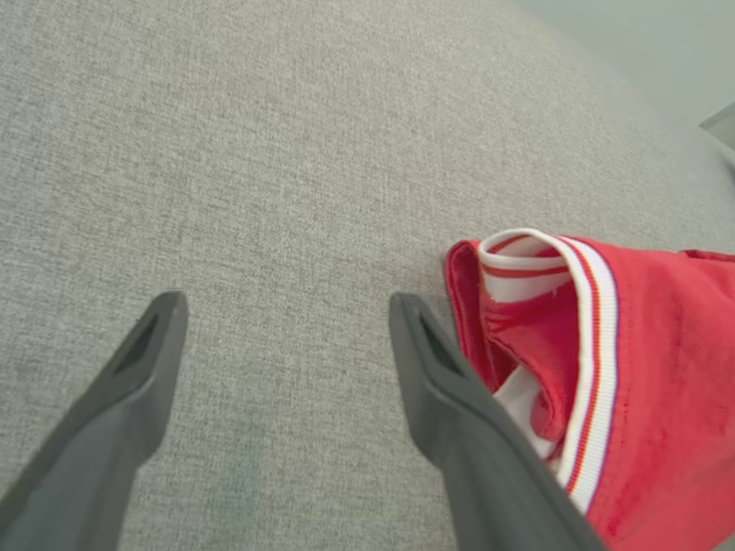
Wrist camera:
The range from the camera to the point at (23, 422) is 11.0 cm.
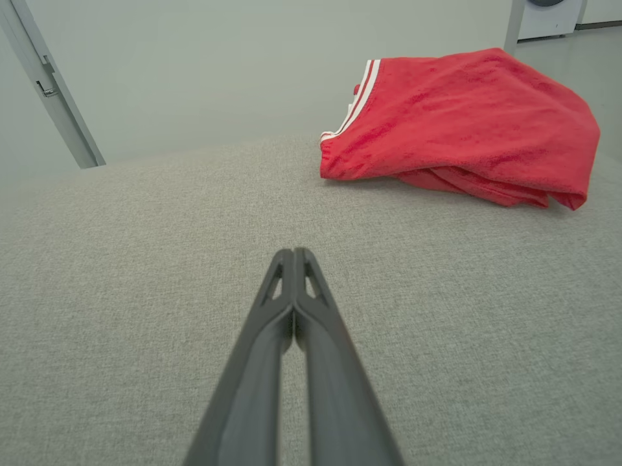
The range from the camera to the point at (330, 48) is 63.5 cm.
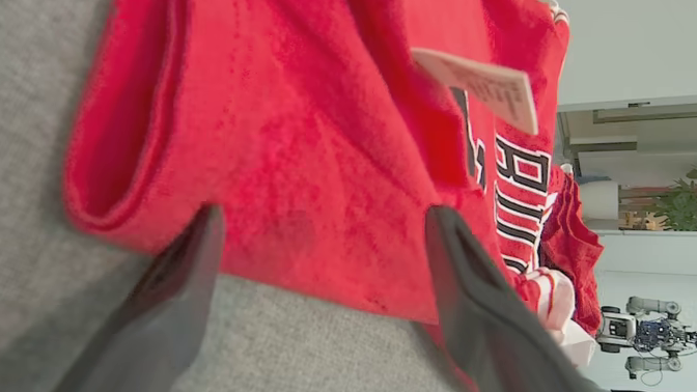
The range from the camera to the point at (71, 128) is 7.2 cm.
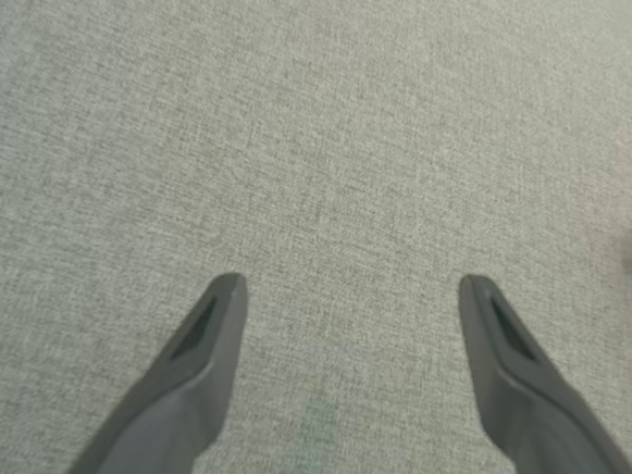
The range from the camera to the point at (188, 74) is 16.2 cm.
